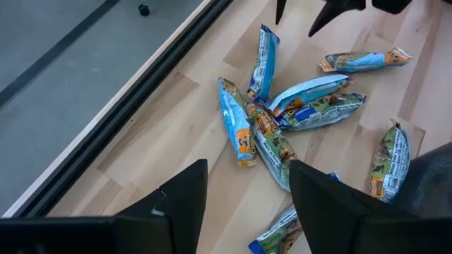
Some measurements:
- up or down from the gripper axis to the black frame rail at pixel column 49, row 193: Down
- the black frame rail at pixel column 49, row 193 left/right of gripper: Left
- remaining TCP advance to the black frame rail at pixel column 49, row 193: 5 in
